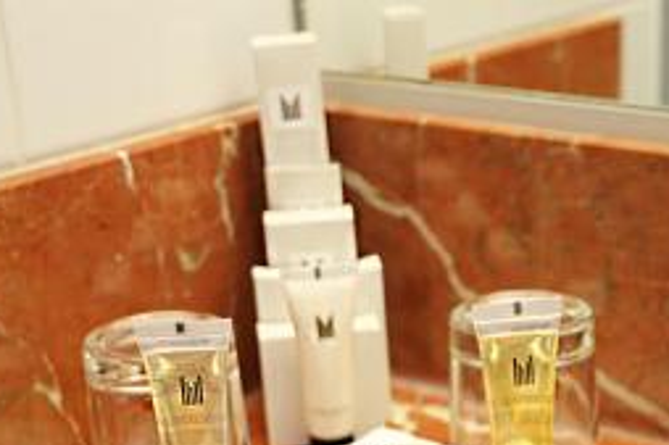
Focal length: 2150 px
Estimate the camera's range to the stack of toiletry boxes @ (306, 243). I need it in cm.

98.1 centimetres

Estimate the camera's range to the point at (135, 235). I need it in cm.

98.3 centimetres

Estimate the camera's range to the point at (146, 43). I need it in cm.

97.3 centimetres

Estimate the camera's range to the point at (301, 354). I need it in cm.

96.4 centimetres

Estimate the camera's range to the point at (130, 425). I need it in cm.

93.0 centimetres

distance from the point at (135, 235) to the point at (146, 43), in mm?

87 millimetres

